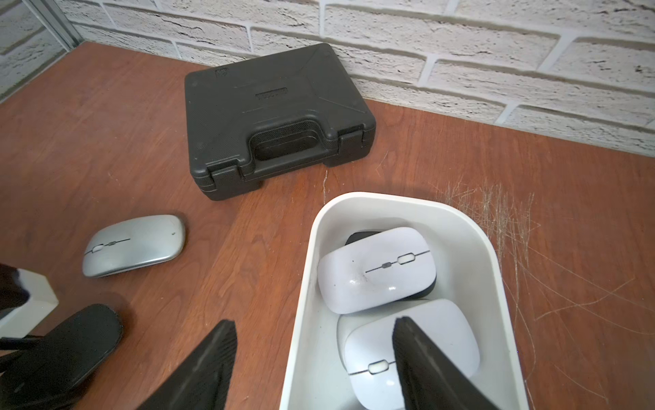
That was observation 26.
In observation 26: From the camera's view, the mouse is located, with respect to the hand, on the left.
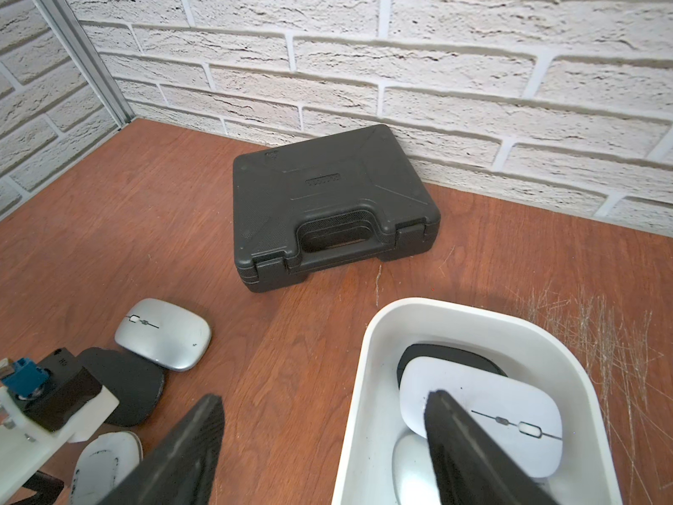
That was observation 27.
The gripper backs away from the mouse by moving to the right.
